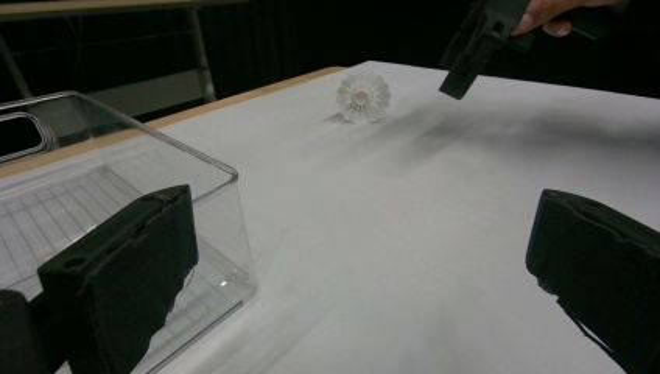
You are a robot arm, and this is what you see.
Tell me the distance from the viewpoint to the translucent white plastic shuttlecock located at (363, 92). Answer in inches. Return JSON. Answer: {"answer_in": 16.4}
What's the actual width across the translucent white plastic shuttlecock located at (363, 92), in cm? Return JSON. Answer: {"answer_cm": 6.4}
